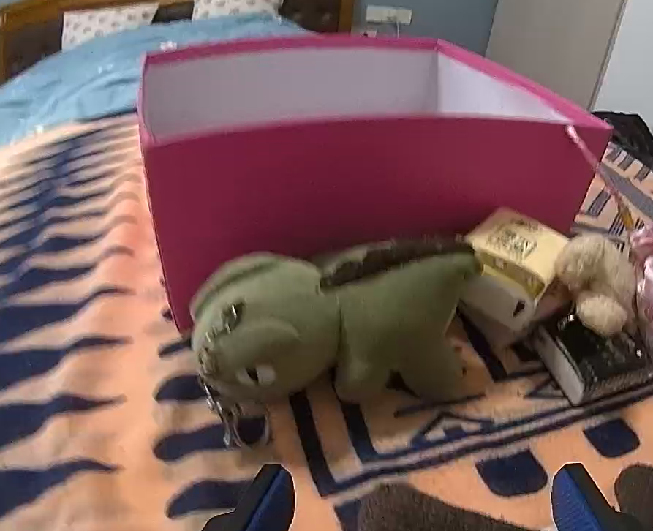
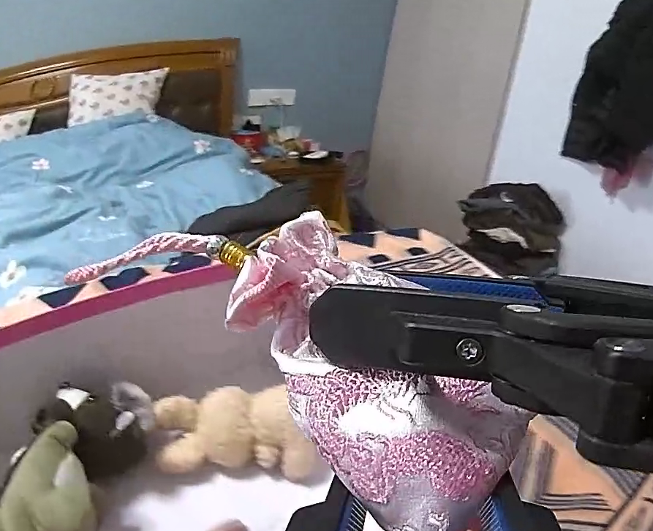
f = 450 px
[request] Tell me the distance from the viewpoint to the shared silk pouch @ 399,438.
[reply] around 3.8 in
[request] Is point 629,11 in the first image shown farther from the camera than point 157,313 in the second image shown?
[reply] yep
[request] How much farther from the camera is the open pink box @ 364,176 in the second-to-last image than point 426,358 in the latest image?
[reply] 4.6 in
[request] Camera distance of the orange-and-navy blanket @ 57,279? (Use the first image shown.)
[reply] around 10.1 in
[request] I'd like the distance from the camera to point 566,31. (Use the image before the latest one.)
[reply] around 66.6 in
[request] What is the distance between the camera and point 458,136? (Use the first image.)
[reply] around 8.0 in
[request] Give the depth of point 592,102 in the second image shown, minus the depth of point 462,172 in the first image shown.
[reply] 37.8 in
